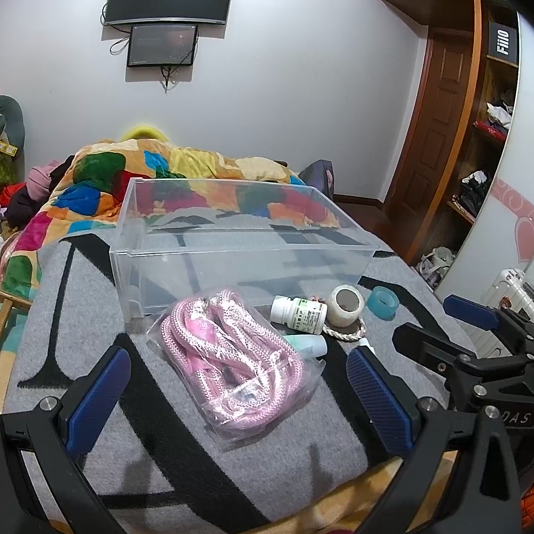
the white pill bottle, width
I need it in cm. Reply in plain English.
The estimated width of the white pill bottle is 3.0 centimeters.
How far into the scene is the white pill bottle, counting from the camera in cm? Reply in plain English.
The distance from the camera to the white pill bottle comes out to 22.3 centimeters.
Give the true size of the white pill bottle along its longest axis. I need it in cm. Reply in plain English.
Lengthwise, the white pill bottle comes in at around 5.0 centimeters.
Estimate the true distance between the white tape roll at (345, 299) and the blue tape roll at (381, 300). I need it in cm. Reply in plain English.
The white tape roll at (345, 299) and the blue tape roll at (381, 300) are 6.5 centimeters apart.
